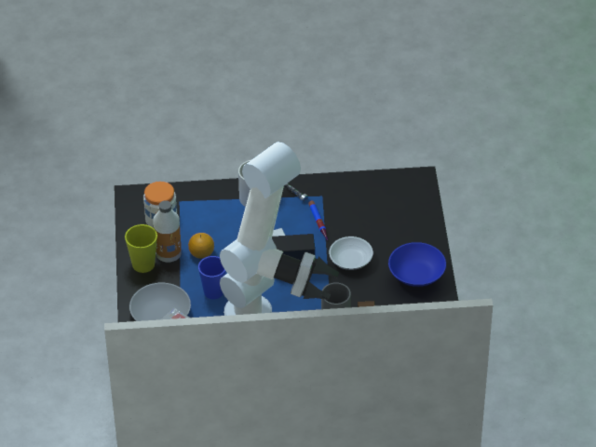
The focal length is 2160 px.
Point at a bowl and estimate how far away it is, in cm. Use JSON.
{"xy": [417, 264], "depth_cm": 535.1}
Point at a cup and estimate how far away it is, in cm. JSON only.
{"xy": [211, 276], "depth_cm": 520.6}
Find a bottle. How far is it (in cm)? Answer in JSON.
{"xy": [167, 233], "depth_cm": 529.1}
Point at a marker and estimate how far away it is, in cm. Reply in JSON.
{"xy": [318, 218], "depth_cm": 544.5}
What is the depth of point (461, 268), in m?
6.178
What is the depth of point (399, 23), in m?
6.919
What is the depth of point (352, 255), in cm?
537.3
